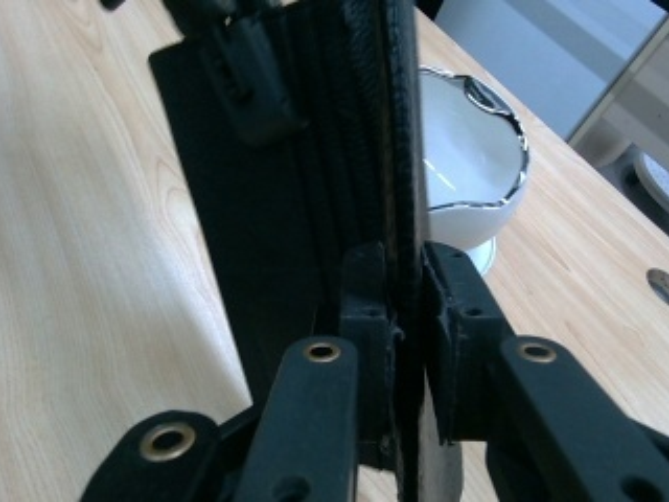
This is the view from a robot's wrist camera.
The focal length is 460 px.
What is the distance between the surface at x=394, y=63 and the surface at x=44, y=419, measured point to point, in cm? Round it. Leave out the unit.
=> 22
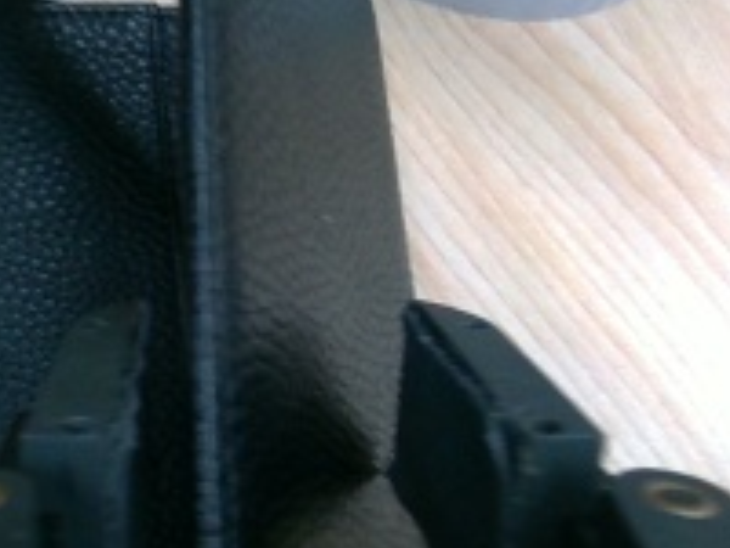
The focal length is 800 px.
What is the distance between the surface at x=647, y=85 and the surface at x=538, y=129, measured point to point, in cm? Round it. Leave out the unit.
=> 4
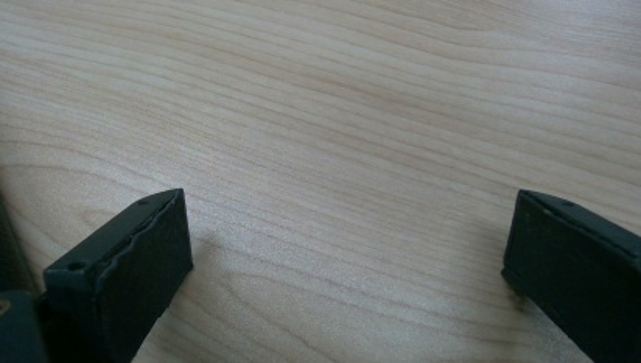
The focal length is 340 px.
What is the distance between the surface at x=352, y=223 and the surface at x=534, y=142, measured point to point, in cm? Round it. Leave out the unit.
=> 7
